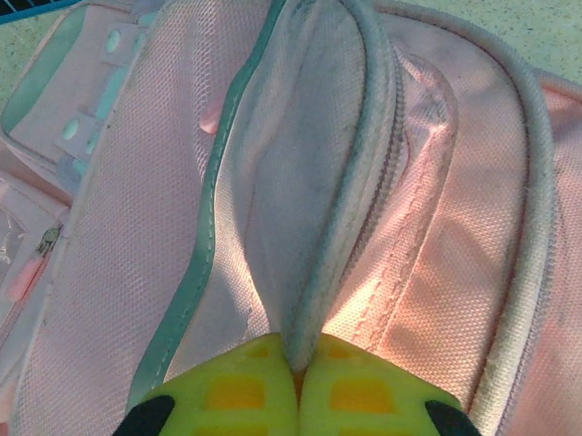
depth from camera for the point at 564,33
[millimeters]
365 mm
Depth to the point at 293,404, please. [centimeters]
6.3 cm
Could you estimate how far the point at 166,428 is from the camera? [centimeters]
5.6 cm
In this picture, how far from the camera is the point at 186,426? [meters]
0.057 m
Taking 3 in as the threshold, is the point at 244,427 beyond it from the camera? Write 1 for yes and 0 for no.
0
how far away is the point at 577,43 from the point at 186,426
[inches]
18.2 in
